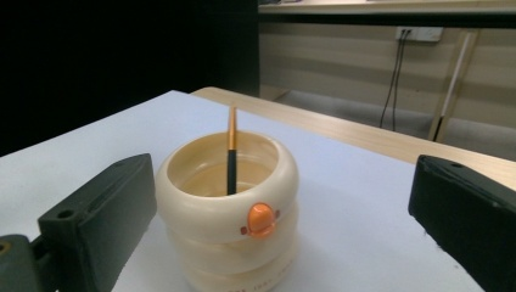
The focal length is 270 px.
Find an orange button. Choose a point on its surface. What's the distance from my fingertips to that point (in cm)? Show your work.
Where the fingertips would meet: pixel (278, 160), depth ≈ 11.2 cm
Orange button: pixel (261, 218), depth ≈ 15.0 cm
Forward = object depth − fingertip depth = 15.0 − 11.2 = 3.8 cm
Right of the fingertips ≈ -0.7 cm
Down from the fingertips ≈ 3.5 cm
Distance = √(forward² + right² + down²) = √(3.8² + (-0.7)² + 3.5²) = 5.2 cm
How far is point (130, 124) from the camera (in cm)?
47.3
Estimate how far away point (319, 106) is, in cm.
189.0
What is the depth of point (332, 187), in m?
0.29
